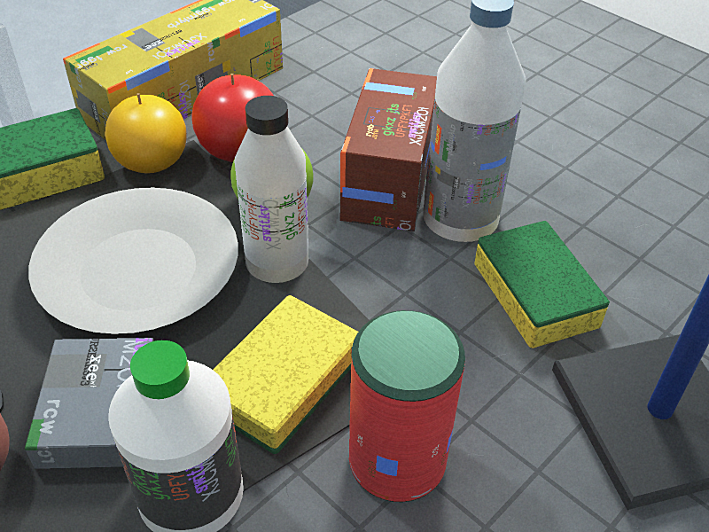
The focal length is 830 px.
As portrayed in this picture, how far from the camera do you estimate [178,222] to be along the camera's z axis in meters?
0.711

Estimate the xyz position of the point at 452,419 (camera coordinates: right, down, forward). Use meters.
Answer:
(0.059, 0.093, 0.501)

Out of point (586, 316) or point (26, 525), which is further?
point (586, 316)

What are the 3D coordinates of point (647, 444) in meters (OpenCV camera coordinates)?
(0.198, 0.121, 0.560)

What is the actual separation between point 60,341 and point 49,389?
0.042m

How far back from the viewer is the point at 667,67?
0.915 m

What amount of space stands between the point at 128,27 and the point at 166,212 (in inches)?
80.29

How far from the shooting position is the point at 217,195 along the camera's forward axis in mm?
749

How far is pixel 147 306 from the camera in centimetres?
65.0

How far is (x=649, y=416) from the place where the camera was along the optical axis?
576mm

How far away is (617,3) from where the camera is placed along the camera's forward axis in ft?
3.236

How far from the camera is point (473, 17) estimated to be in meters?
0.593

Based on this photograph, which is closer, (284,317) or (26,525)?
(26,525)

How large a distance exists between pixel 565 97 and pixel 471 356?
14.55 inches

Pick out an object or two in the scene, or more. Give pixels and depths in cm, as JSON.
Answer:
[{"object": "bottle", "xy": [474, 127], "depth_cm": 62.9}, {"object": "box", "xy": [176, 57], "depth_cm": 78.3}, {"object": "sponge", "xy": [284, 371], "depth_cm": 57.8}]

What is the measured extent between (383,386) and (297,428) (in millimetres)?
135

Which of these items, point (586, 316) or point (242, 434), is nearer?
point (242, 434)

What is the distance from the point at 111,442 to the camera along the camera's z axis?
1.765ft
